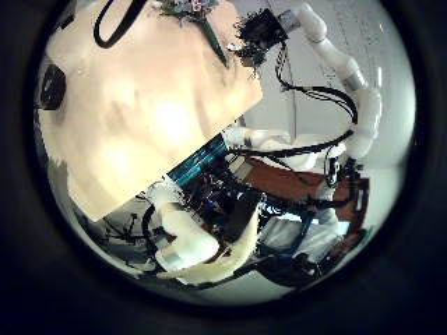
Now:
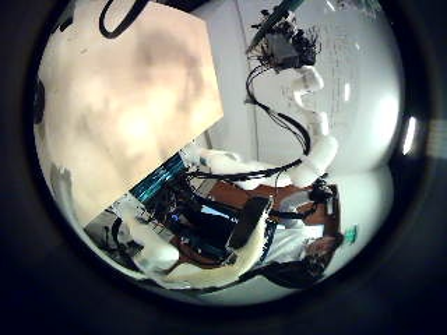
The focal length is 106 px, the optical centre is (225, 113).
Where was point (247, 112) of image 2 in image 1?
[285, 95]
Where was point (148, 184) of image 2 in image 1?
[188, 167]
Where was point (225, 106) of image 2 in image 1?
[261, 90]
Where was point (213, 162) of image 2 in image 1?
[258, 140]
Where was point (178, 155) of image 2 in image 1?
[220, 136]
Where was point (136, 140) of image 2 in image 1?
[178, 118]
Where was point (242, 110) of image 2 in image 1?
[279, 94]
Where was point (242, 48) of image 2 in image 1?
hidden
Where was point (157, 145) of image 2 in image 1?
[200, 124]
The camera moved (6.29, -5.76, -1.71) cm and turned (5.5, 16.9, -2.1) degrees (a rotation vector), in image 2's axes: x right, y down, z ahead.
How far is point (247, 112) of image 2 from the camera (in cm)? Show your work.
Match in image 1: (285, 95)
Lens distortion: too large to triangulate
Depth ≈ 124.7 cm
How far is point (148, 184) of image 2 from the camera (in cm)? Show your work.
Match in image 1: (188, 167)
Lens distortion: too large to triangulate
Depth ≈ 35.3 cm
